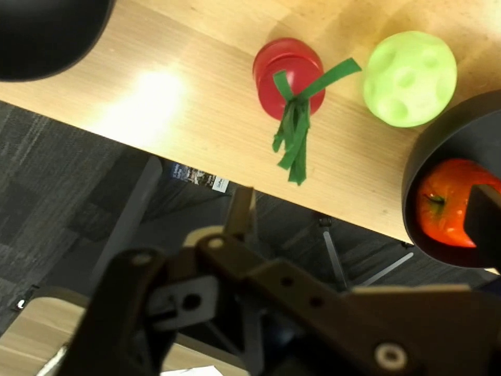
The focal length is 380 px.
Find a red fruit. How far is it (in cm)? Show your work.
Position in the image: (443, 191)
Edge pixels: (429, 236), (484, 169)
Span in pixels = √((484 - 429)² + (236 - 169)²) = 87 px
Real span ≈ 7.2 cm
Depth = focal length · real span / span in pixels = 380 · 7.2 / 87 = 31.4 cm
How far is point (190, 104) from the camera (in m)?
0.320
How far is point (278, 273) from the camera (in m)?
0.091
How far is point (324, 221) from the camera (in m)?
1.548
